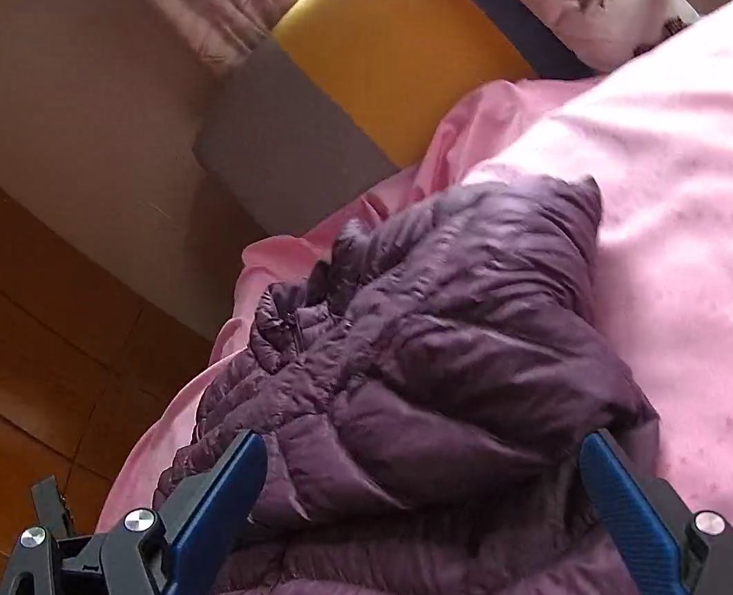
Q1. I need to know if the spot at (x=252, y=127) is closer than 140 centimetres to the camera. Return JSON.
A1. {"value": true}

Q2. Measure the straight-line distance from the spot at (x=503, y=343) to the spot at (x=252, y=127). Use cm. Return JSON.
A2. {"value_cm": 101.1}

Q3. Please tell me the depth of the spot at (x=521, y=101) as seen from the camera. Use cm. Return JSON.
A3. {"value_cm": 71.3}

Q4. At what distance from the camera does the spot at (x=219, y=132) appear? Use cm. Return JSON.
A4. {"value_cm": 103.0}

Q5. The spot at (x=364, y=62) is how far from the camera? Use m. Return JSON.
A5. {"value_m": 0.864}

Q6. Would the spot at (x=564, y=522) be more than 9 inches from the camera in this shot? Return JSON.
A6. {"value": false}

